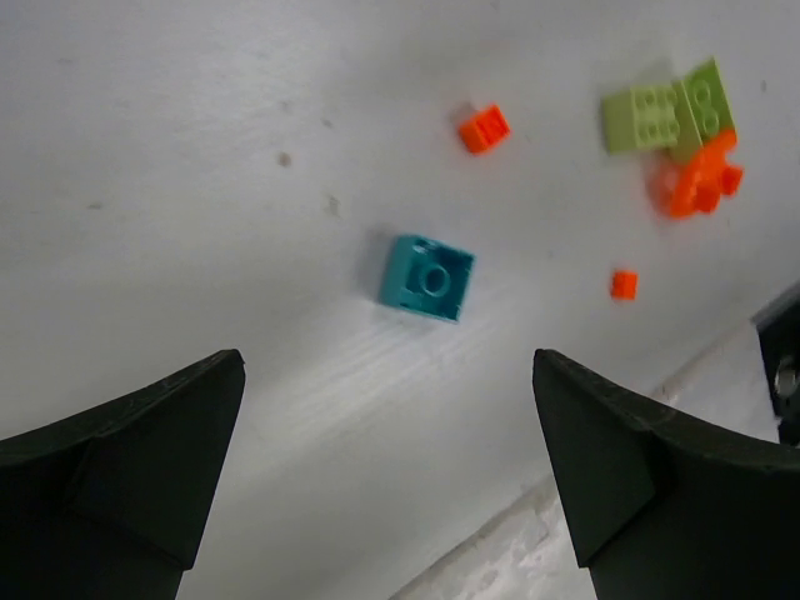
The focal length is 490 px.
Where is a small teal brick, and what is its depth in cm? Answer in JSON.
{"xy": [426, 278], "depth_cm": 21.2}
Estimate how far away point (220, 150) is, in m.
0.188
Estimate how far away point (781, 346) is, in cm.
34.7
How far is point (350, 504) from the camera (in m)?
0.225
